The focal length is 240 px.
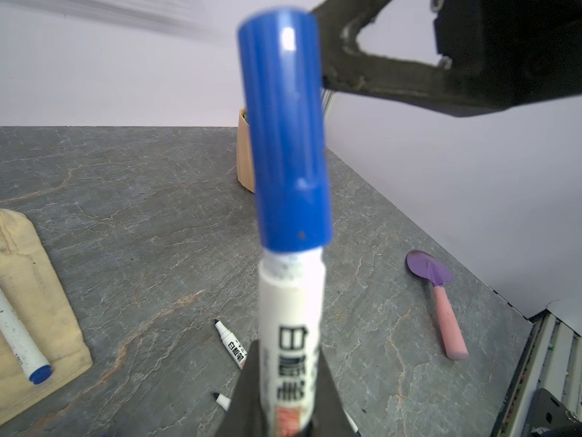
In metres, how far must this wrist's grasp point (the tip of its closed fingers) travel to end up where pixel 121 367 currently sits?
0.22

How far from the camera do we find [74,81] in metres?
0.42

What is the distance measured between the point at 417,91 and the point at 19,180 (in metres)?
0.49

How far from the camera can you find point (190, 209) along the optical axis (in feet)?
1.28

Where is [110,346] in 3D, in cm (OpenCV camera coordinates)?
(-17.8, 11.7, 23.3)

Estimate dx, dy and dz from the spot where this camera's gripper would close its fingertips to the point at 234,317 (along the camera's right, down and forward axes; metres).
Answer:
(-0.063, 0.061, 0.200)

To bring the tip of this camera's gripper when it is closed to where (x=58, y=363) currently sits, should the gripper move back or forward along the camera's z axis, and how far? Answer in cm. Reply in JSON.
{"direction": "forward", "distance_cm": 11.1}

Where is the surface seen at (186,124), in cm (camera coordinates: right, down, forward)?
(-25.3, -21.2, 57.7)

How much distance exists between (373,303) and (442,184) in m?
0.36

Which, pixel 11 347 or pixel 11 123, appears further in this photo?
pixel 11 123

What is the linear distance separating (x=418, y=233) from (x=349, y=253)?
214mm

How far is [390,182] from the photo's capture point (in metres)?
0.68

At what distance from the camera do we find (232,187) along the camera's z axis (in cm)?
46.7

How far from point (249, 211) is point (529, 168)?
1.741ft

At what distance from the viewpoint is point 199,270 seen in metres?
0.32

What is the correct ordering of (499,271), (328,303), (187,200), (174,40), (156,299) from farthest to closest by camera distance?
(499,271), (174,40), (187,200), (328,303), (156,299)

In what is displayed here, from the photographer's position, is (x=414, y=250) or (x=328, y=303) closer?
(x=328, y=303)

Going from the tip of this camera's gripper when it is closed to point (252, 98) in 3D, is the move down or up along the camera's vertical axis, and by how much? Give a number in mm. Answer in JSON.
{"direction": "up", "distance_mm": 67}

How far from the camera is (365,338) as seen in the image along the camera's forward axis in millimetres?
334

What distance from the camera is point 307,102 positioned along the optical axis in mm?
38

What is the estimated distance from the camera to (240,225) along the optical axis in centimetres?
40.3

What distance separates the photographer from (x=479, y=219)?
21.69 inches

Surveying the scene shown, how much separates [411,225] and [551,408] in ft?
1.08

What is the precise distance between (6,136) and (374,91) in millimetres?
575

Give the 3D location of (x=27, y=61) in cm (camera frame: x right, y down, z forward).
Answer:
(-42.5, -23.6, 37.1)

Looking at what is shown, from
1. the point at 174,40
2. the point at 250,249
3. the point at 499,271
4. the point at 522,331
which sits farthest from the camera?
the point at 499,271

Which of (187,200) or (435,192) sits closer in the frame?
(187,200)
